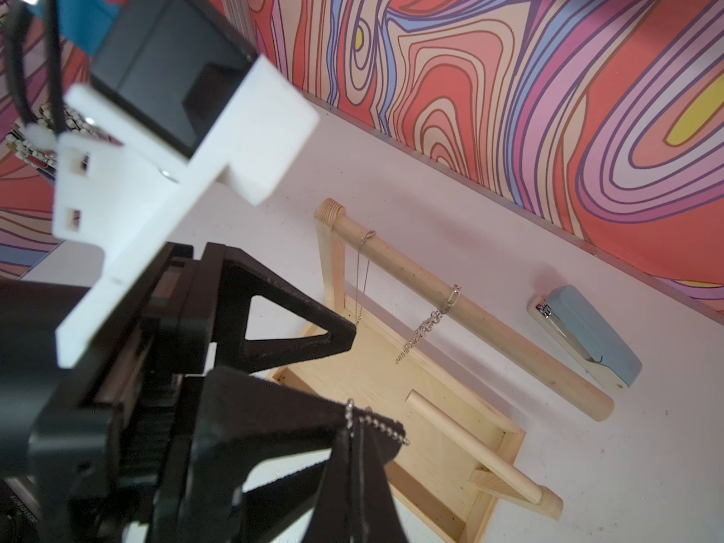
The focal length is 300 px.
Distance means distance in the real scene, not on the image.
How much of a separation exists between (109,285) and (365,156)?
562mm

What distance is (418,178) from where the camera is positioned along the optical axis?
57.7 cm

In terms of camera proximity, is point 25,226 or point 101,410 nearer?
point 101,410

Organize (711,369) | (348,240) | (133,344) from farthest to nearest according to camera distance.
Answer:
(711,369), (348,240), (133,344)

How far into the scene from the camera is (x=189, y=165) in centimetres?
7.5

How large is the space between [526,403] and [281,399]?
45.2cm

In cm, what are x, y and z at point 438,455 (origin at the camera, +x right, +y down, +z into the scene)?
(10.0, 22.4, 39.9)

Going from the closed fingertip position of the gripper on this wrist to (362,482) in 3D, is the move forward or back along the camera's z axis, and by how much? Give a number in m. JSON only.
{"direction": "back", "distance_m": 0.024}

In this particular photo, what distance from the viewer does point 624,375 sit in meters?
0.414

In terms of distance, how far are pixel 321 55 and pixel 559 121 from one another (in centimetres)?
44.1

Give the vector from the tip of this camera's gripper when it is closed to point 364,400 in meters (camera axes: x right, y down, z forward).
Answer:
(0.004, 0.115, 0.325)

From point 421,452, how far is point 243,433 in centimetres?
38.9

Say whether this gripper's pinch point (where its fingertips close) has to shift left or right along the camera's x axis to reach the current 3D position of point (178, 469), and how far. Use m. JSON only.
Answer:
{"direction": "left", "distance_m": 0.046}

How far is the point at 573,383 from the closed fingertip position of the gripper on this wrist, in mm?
182

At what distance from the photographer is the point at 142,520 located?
95mm

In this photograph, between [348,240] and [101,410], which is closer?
[101,410]

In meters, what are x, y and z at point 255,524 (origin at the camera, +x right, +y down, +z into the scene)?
(-0.035, 0.077, 0.099)

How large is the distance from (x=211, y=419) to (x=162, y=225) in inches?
1.83

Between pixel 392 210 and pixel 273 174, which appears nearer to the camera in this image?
pixel 273 174

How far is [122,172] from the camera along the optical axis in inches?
3.29

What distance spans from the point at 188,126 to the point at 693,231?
663mm

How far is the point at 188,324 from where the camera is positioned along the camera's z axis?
0.097 meters

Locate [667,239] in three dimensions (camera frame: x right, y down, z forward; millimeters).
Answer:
(483, -48, 490)

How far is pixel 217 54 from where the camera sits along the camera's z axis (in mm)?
70

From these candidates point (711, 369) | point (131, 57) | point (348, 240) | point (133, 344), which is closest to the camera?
point (131, 57)

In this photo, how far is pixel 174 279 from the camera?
0.115 metres

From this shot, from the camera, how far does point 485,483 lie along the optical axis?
35.5cm
